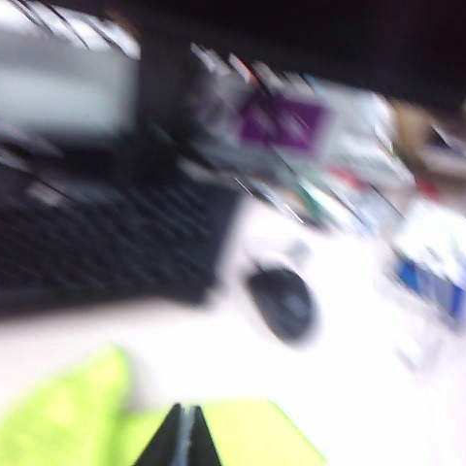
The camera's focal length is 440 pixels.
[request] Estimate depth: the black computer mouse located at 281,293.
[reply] approximately 46.4 centimetres
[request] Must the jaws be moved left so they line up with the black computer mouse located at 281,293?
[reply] no
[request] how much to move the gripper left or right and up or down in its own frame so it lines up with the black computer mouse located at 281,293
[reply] right 6.0 centimetres; down 20.0 centimetres
